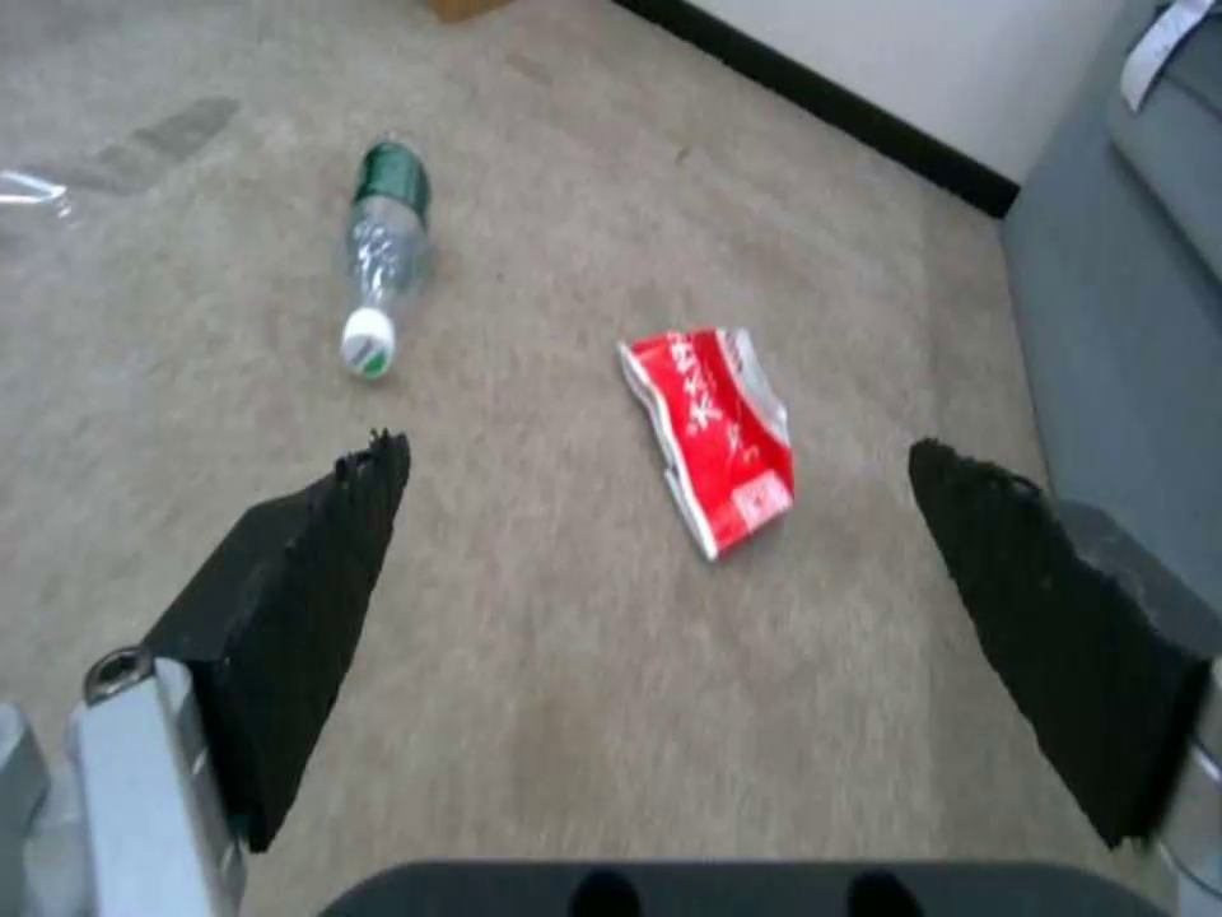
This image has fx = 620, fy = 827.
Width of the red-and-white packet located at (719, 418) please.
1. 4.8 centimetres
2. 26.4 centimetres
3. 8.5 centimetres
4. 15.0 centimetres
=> 3
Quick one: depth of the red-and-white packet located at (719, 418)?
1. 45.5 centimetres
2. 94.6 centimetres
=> 1
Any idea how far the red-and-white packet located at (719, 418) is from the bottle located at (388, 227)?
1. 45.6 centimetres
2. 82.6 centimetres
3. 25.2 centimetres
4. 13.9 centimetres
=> 3
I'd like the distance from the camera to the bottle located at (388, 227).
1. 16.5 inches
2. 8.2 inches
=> 1
